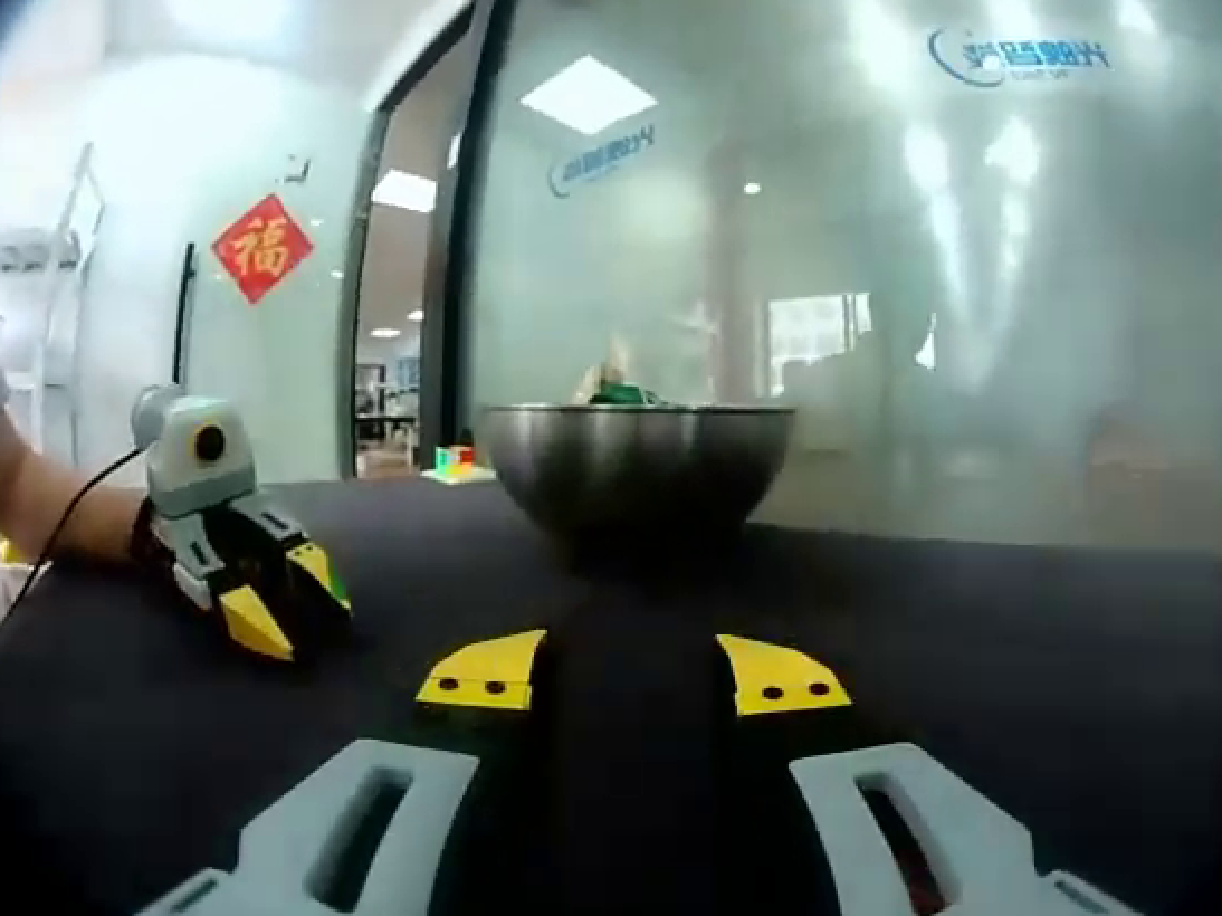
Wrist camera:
Find which of the company logo at (597, 161) and the metal bowl at (593, 470) lies farther from the camera.

the company logo

Measure the company logo at (597, 161) to the red sign at (264, 244), straight line. No need to be exact.

152 cm

For this image, determine the depth of the red sign at (264, 244). No need to be exact.

134 cm

How much length does the metal bowl at (593, 470) have? No need to be exact.

21 cm

